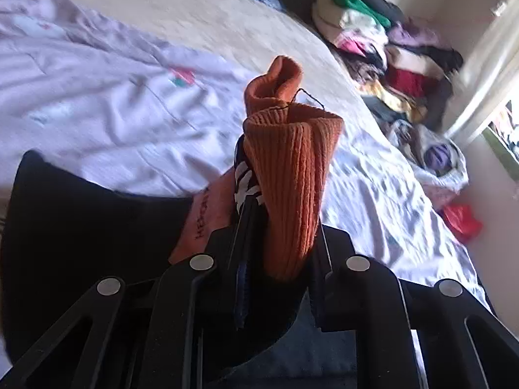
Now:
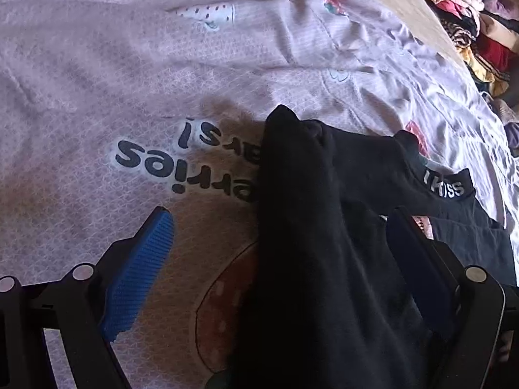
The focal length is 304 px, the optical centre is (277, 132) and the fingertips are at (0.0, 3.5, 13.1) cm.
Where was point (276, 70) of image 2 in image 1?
[96, 151]
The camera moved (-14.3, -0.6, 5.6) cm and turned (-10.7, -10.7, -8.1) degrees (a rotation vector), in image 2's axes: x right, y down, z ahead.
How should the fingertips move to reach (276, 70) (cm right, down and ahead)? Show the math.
Same point in image 1: (96, 151)
Lens distortion: too large to triangulate
Depth: about 27.1 cm
Right of the camera = (x - centre x) * depth / focal length = (276 - 277) * 27.1 / 304 = -0.1 cm
Down from the camera = (y - centre y) * depth / focal length = (70 - 132) * 27.1 / 304 = -5.5 cm
Offset = (right, down, depth) - fingertips = (-0.1, -5.5, 27.1) - (0.0, 3.5, 13.1) = (-0.1, -9.0, 14.0) cm
Between the fingers? no
